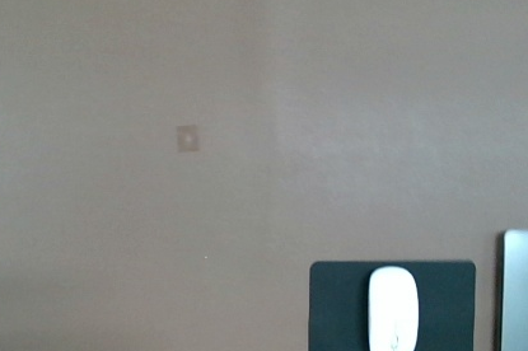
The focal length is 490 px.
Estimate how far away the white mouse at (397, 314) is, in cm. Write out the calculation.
Real span: about 6.0 cm
Opposite edges: (368, 314), (417, 314)
Apparent span = 417 - 368 = 49 px
Depth = focal length * real span / apparent span = 490 * 6.0 / 49 = 60.0 cm
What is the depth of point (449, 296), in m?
0.60
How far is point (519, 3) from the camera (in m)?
0.59
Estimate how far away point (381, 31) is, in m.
0.57
